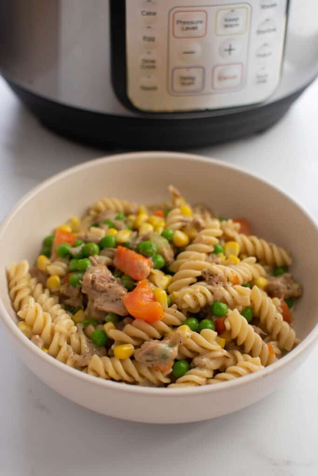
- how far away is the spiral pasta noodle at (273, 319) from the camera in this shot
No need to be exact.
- 51 centimeters
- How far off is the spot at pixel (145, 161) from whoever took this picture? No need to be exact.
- 60 centimeters
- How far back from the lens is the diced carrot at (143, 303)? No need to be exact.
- 49 centimeters
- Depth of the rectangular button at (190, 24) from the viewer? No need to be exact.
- 55 centimeters
